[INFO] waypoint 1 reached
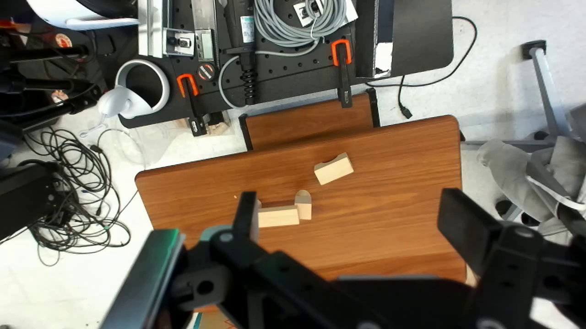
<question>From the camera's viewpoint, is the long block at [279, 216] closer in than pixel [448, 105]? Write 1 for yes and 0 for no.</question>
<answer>1</answer>
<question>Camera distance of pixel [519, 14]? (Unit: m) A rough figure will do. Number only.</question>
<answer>1.2</answer>
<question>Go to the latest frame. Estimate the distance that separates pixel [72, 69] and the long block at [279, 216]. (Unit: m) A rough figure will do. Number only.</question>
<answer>0.5</answer>
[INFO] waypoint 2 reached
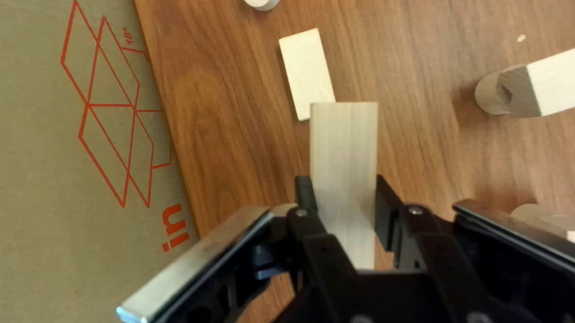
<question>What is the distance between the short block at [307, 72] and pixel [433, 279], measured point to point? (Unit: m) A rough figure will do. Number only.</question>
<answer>0.2</answer>
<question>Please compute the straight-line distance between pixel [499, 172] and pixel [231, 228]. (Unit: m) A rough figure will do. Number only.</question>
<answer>0.2</answer>
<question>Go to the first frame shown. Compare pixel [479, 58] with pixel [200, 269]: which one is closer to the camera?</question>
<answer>pixel [200, 269]</answer>
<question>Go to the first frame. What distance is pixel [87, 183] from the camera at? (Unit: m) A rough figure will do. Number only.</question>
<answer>1.7</answer>
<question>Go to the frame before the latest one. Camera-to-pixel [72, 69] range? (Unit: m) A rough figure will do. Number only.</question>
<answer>0.6</answer>
